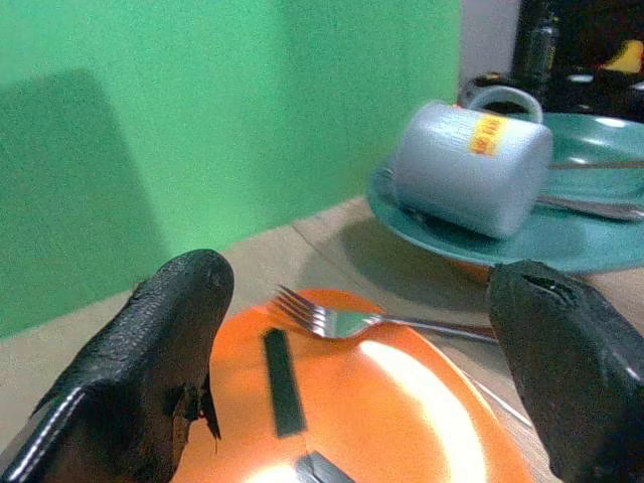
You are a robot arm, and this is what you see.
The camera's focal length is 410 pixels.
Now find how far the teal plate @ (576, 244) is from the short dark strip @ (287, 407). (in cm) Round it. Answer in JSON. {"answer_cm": 21}
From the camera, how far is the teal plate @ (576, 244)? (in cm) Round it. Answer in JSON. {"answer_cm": 27}
